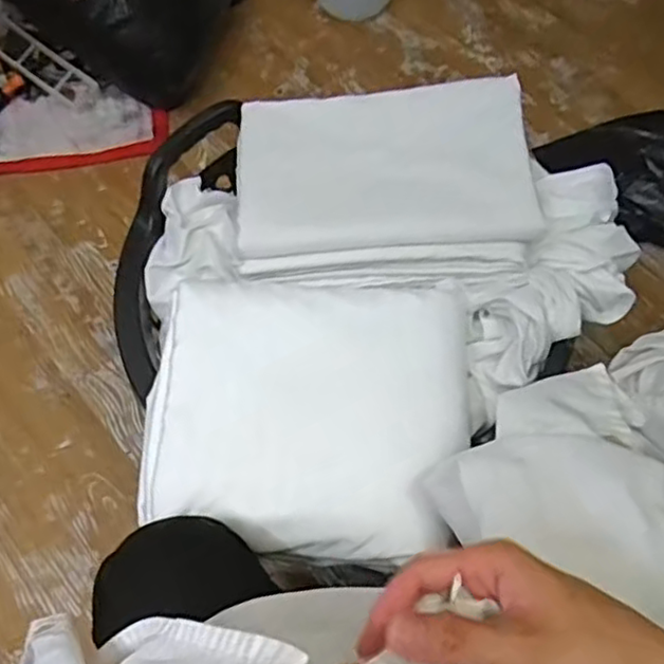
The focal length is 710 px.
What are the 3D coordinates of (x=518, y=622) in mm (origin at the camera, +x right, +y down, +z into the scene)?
(80, 124, 303)

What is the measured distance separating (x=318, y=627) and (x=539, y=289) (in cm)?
36.0

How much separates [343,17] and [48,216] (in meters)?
0.68

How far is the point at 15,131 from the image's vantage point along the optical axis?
1279 mm

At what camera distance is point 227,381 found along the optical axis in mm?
588

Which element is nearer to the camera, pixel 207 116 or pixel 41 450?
pixel 207 116

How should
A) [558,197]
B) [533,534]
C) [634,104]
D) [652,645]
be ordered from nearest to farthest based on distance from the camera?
1. [652,645]
2. [533,534]
3. [558,197]
4. [634,104]

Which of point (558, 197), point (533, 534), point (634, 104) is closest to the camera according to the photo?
point (533, 534)

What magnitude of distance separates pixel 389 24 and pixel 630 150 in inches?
20.60

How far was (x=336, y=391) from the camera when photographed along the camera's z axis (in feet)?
1.94

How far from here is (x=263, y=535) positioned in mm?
568

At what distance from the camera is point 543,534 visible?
465 mm

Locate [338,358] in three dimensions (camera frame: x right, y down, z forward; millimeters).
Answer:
(6, 23, 596)

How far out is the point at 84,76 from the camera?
1298mm

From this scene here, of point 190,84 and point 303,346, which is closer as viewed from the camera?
point 303,346

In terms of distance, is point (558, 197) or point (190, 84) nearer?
point (558, 197)

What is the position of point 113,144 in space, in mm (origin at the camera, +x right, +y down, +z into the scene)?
(-386, -332, 1253)

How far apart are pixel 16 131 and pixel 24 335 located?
1.364 feet

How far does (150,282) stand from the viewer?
75.2 centimetres

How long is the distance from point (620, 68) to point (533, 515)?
1088 mm

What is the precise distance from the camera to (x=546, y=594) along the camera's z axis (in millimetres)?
312

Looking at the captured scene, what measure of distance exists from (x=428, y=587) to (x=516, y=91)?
0.53 metres

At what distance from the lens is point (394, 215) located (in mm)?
702
